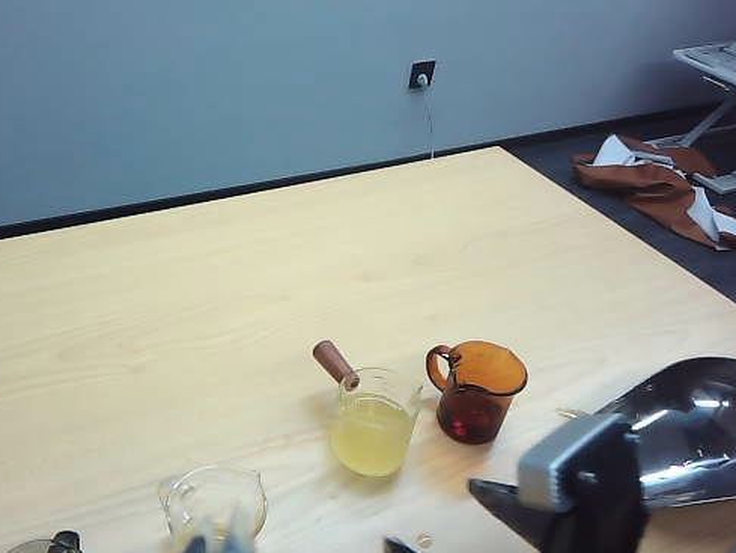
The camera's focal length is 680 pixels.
To grasp the cup at (485, 375), what opening width is needed? Roughly is fine. Say it as you would aloud.
Answer:
Six centimetres
